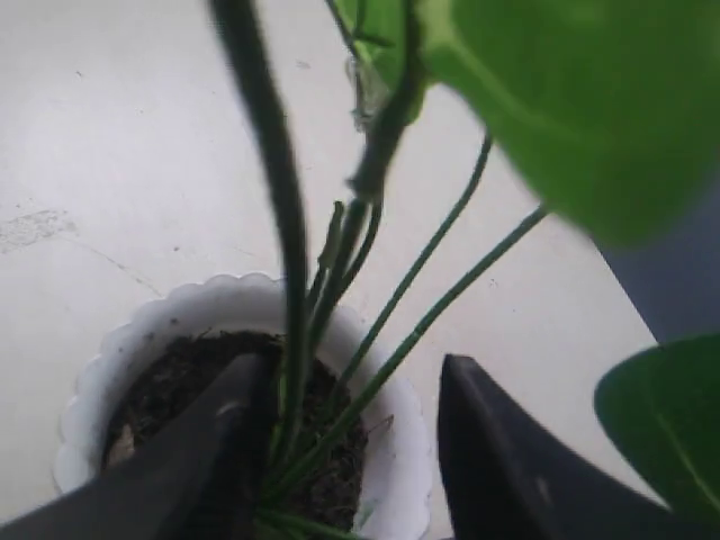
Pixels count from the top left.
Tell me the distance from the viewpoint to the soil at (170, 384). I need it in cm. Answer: Approximately 20.4 cm
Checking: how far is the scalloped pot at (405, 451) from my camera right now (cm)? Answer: Approximately 20.8 cm
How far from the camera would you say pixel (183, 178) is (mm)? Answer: Approximately 329 mm
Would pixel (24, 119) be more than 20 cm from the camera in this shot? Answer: Yes
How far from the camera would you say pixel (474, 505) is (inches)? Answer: Approximately 3.6 in
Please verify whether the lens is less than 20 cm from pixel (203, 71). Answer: No
